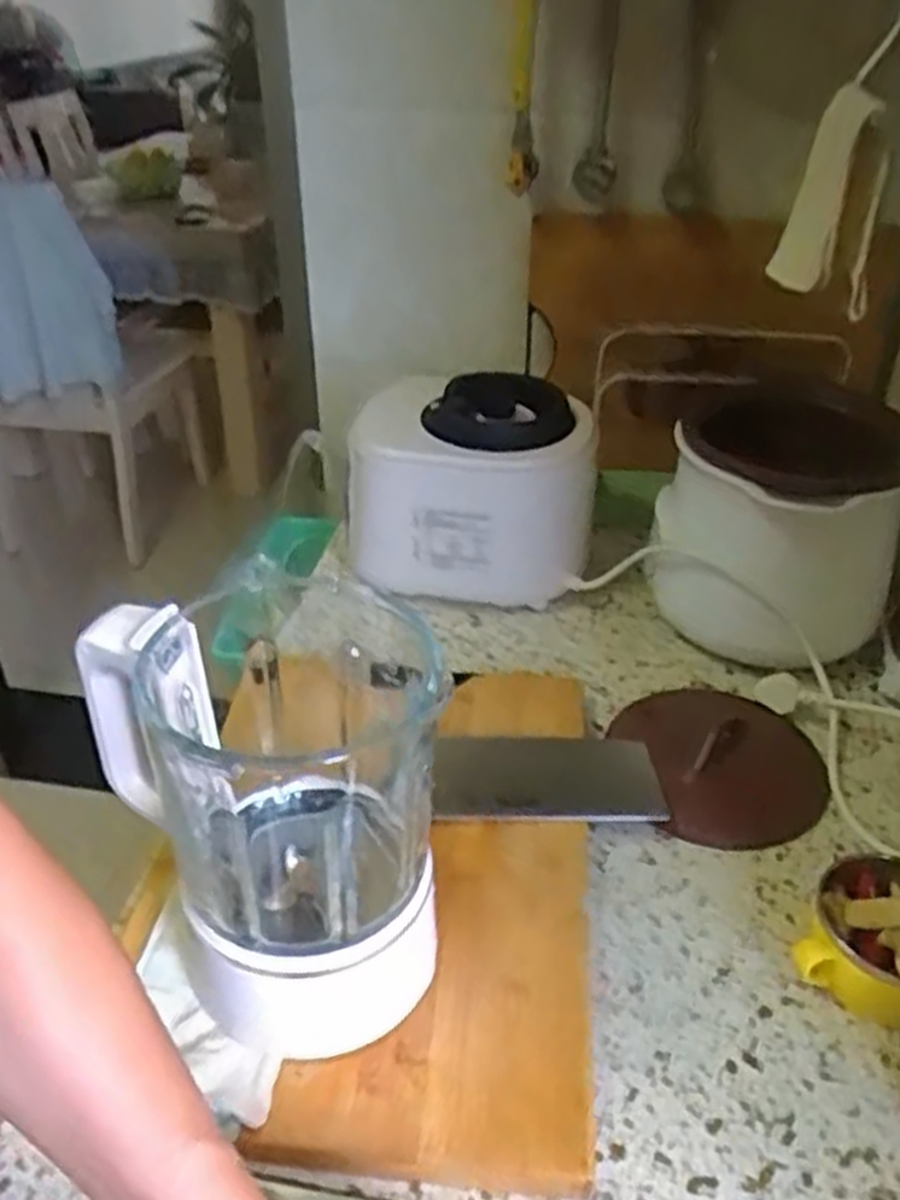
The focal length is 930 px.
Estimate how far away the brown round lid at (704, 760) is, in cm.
72.9
